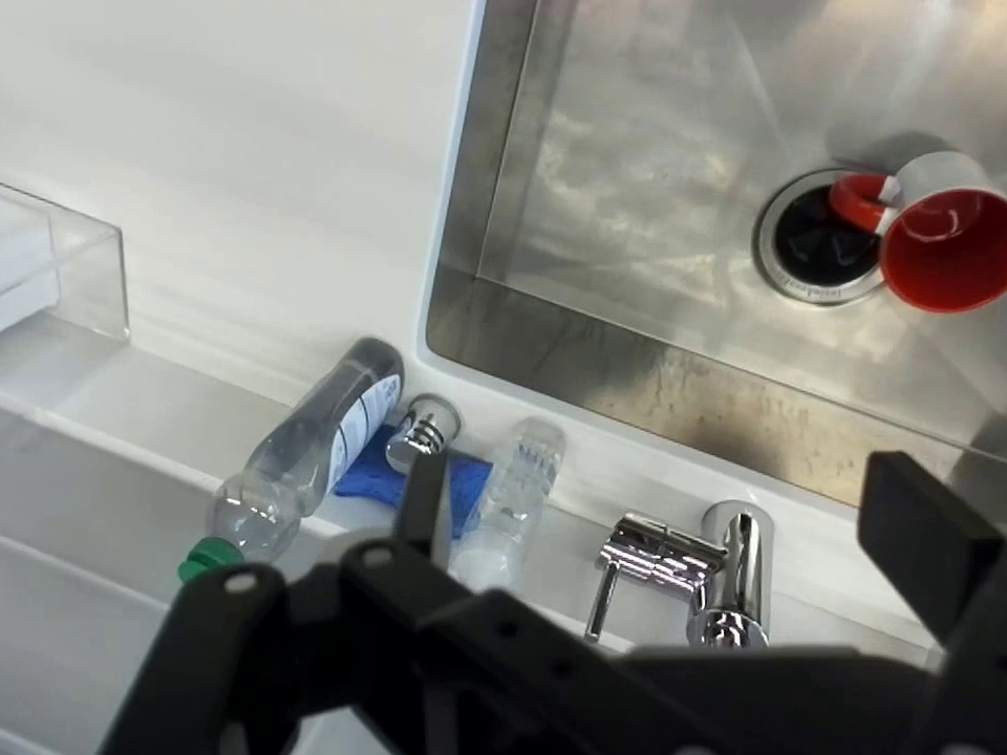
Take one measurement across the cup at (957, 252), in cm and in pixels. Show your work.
Real size ~ 11.0 cm
Edge pixels: (899, 170), (991, 301)
Size in pixels = sqrt((991 - 899)**2 + (301 - 170)**2) = 160 px
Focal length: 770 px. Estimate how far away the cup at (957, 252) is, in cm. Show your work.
Distance = focal length * real size / size in pixels = 770 * 11.0 / 160 = 52.9 cm
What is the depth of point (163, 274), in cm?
62.2
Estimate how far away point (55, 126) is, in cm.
58.2
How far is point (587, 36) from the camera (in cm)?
59.7
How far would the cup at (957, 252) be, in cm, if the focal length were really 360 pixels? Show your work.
Distance = focal length * real size / size in pixels = 360 * 11.0 / 160 = 24.8 cm
